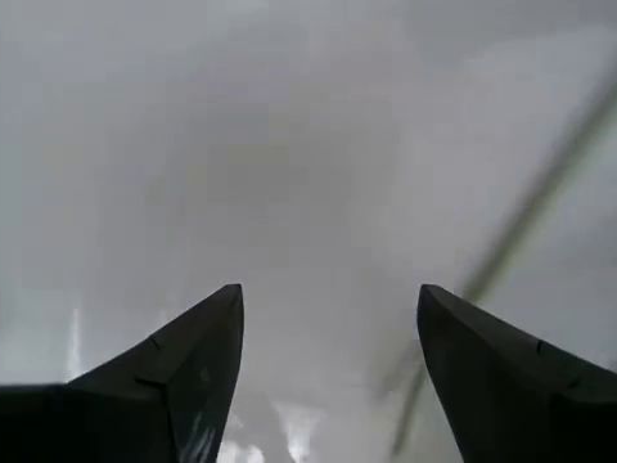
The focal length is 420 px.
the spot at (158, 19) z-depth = 12 cm.
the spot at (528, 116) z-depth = 15 cm.
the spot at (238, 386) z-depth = 18 cm.
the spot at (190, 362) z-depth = 7 cm.
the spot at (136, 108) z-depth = 13 cm.
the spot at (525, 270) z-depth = 18 cm.
